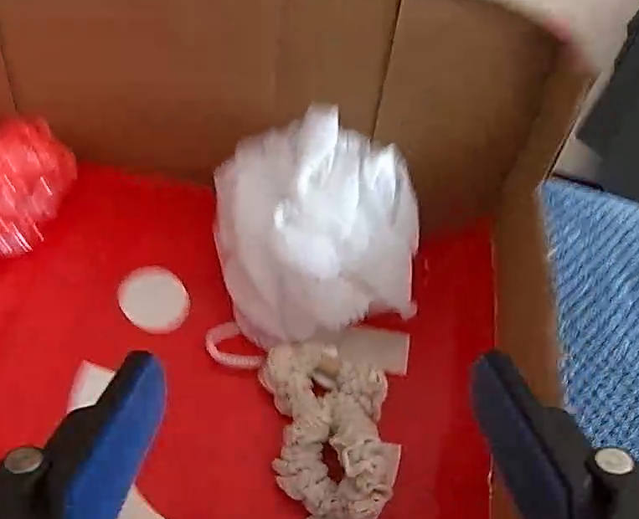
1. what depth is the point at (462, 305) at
Approximately 9.5 in
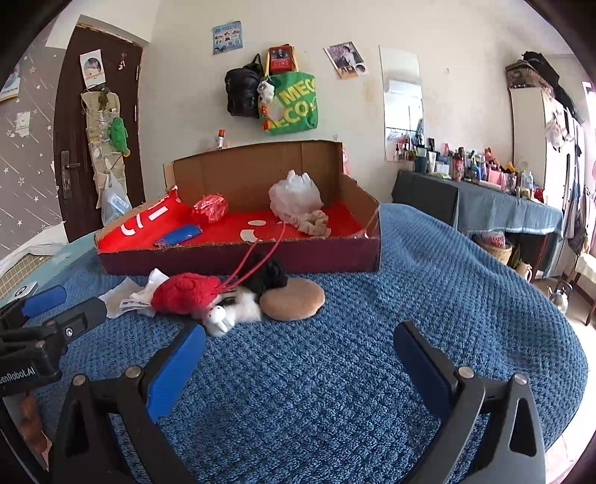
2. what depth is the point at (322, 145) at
Approximately 15.7 in
